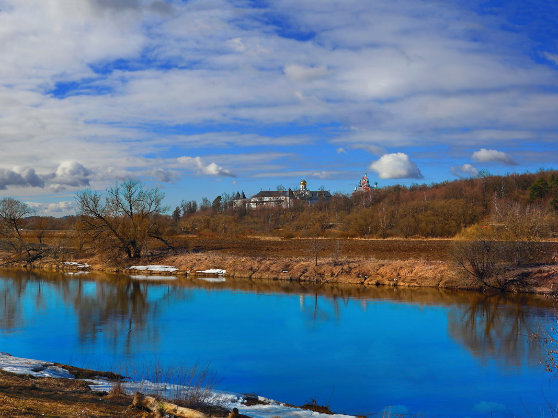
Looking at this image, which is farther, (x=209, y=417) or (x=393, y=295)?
(x=393, y=295)

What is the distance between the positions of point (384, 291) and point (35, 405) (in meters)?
22.4

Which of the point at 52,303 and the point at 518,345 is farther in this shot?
the point at 52,303

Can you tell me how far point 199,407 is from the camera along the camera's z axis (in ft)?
26.8

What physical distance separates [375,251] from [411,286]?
1276cm

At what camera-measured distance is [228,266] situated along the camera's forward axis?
3681 cm

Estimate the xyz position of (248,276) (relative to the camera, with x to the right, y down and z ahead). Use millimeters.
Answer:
(-2221, 4838, 34386)

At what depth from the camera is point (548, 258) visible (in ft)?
93.9

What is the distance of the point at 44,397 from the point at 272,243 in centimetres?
4388

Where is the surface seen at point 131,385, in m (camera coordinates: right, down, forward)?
(-3.09, 3.70, 10.01)

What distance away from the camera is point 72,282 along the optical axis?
32.0 metres

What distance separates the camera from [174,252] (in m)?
43.3

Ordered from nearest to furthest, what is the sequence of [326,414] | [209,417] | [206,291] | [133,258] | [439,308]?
[209,417] → [326,414] → [439,308] → [206,291] → [133,258]

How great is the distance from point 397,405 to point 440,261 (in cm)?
2281

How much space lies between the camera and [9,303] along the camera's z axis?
23112mm

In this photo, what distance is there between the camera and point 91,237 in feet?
136

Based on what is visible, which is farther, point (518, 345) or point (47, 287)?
point (47, 287)

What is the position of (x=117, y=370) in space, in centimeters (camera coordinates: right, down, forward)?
(-406, 407, 1198)

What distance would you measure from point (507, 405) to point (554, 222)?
27.7 metres

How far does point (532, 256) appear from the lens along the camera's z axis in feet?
93.5

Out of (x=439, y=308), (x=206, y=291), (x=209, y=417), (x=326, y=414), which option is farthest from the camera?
(x=206, y=291)

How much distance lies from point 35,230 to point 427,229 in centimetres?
4690

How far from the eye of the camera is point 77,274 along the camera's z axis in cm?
3770
